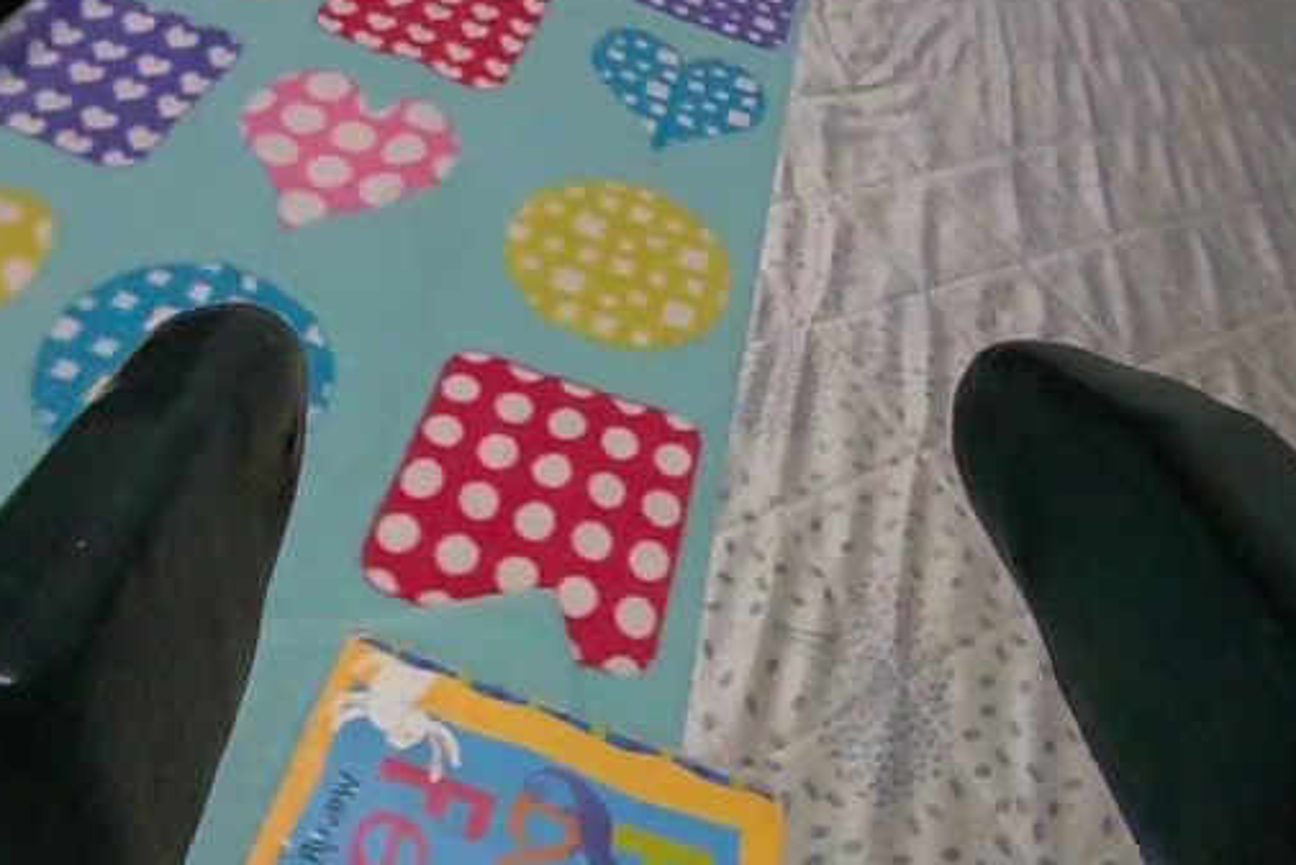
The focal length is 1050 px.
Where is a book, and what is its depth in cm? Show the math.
Pixel: (514, 835)
Edges: (283, 782), (732, 782)
Apparent span = 732 - 283 = 449 px
Real span: about 17.1 cm
Depth = focal length * real span / apparent span = 1050 * 17.1 / 449 = 40.0 cm
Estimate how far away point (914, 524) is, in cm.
53.1
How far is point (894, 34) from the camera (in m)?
0.857
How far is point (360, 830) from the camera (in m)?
0.367
